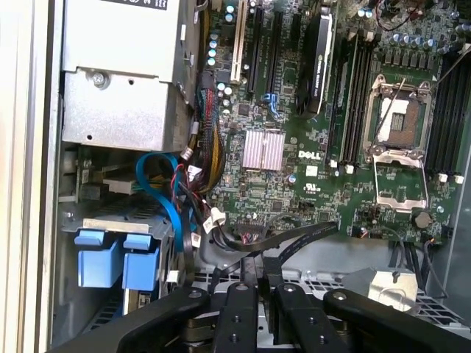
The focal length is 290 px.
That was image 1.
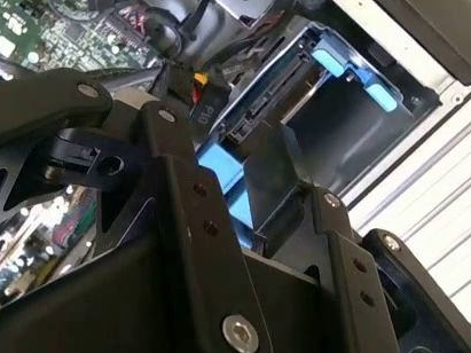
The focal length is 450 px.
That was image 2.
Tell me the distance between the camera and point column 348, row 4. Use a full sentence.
Along the camera's viewing axis, point column 348, row 4 is 0.184 meters out.
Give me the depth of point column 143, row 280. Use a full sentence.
The estimated depth of point column 143, row 280 from the camera is 0.075 meters.
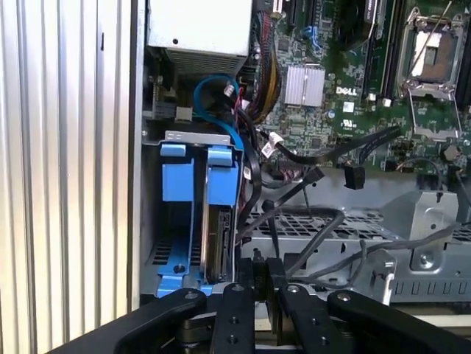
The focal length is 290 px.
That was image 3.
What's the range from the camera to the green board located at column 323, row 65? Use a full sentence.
The green board located at column 323, row 65 appears at a camera distance of 0.333 meters.
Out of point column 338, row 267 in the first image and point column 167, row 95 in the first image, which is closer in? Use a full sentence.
Weighing point column 338, row 267 in the first image against point column 167, row 95 in the first image for camera distance, the nearer is point column 167, row 95 in the first image.
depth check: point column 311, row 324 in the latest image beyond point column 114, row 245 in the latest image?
no
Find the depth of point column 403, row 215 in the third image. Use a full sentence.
Judging by eye, point column 403, row 215 in the third image is 0.306 meters from the camera.
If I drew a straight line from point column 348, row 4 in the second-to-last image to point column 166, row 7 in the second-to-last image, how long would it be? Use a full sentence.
The distance of point column 348, row 4 in the second-to-last image from point column 166, row 7 in the second-to-last image is about 0.182 meters.
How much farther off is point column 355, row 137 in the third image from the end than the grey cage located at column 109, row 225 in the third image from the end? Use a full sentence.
The distance from the camera to point column 355, row 137 in the third image from the end minus the distance to the grey cage located at column 109, row 225 in the third image from the end comes out to 0.136 meters.
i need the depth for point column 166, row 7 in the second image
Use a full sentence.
Judging by eye, point column 166, row 7 in the second image is 0.326 meters from the camera.
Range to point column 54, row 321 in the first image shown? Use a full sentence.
The depth of point column 54, row 321 in the first image shown is 0.199 meters.
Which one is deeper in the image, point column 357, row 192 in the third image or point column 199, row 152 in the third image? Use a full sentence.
Between point column 199, row 152 in the third image and point column 357, row 192 in the third image, the greater distance from the camera belongs to point column 357, row 192 in the third image.
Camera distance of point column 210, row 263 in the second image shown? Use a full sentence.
The image puts point column 210, row 263 in the second image shown at a depth of 0.075 meters.
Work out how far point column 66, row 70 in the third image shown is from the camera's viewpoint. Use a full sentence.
Judging by eye, point column 66, row 70 in the third image shown is 0.321 meters from the camera.
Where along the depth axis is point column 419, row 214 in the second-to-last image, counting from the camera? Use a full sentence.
Point column 419, row 214 in the second-to-last image has a depth from the camera of 0.417 meters.
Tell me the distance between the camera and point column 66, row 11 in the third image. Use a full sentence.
From the lens, point column 66, row 11 in the third image is about 0.311 meters away.
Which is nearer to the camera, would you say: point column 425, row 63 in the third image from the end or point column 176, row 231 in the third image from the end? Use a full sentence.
Weighing point column 425, row 63 in the third image from the end against point column 176, row 231 in the third image from the end for camera distance, the nearer is point column 176, row 231 in the third image from the end.
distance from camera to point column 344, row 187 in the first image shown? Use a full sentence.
The camera sees point column 344, row 187 in the first image shown at a depth of 0.344 meters.
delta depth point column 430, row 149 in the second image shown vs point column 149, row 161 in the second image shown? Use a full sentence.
Subtracting the depth of point column 149, row 161 in the second image shown from that of point column 430, row 149 in the second image shown gives 0.293 meters.
